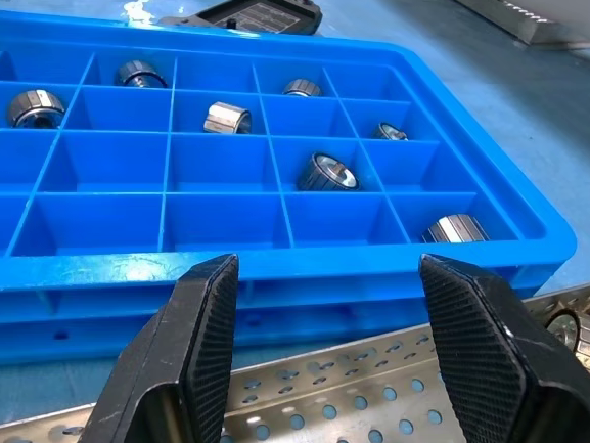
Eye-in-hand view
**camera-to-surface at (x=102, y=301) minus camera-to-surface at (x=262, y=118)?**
Approximately -117 millimetres

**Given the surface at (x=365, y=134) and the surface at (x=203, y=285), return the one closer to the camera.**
The surface at (x=203, y=285)

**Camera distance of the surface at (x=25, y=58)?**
Approximately 263 millimetres

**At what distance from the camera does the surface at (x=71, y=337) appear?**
Approximately 148 millimetres

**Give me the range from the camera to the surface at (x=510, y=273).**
Approximately 174 millimetres

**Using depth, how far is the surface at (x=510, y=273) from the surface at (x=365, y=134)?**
Approximately 149 millimetres

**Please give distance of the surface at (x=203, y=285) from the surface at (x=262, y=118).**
Approximately 188 millimetres

